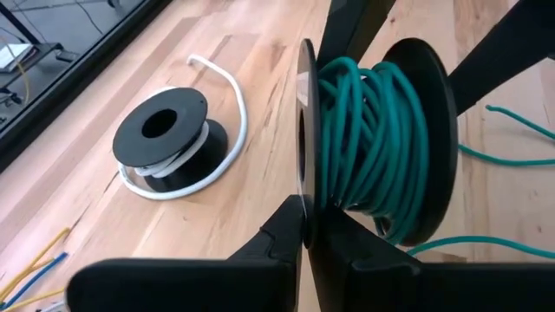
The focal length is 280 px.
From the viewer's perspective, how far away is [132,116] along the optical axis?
198mm

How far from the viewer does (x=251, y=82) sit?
249 millimetres

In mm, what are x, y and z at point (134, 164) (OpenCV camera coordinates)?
(-87, 3, 168)

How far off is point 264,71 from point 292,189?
0.129 meters

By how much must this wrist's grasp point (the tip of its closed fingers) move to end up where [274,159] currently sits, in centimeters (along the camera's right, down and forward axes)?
(-1.4, -1.9, 8.0)

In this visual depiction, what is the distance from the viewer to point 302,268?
5.60 inches

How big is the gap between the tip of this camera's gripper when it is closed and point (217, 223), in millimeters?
79

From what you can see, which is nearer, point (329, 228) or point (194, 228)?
point (329, 228)

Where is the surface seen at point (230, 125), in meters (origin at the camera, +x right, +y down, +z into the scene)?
(-0.039, -0.026, 0.221)

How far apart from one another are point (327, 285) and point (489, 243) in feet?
0.329

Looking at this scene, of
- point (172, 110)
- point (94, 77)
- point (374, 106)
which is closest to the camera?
point (374, 106)

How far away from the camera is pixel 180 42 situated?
0.329 metres

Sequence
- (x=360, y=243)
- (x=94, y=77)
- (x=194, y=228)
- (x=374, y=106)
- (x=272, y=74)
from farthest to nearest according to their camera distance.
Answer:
(x=94, y=77) > (x=272, y=74) > (x=194, y=228) > (x=374, y=106) > (x=360, y=243)

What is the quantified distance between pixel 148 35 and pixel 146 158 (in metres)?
0.268

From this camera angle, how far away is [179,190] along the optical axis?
0.186 metres

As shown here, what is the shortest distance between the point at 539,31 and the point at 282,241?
88mm

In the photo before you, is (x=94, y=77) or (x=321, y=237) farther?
(x=94, y=77)

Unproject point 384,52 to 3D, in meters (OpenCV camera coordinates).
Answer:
(0.086, -0.088, 0.230)

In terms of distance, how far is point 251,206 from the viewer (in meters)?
0.171

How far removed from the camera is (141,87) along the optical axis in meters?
0.288

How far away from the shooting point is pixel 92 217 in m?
0.194

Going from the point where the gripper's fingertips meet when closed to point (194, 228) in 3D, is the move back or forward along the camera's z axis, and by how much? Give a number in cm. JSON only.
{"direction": "forward", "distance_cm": 6.1}

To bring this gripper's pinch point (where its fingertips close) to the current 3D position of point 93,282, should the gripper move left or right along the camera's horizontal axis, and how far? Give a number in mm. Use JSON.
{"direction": "left", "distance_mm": 33}

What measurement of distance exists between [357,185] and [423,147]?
0.022m

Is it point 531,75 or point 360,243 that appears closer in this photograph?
point 360,243

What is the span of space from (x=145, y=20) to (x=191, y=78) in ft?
0.589

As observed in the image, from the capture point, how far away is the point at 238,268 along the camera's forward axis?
1.36 inches
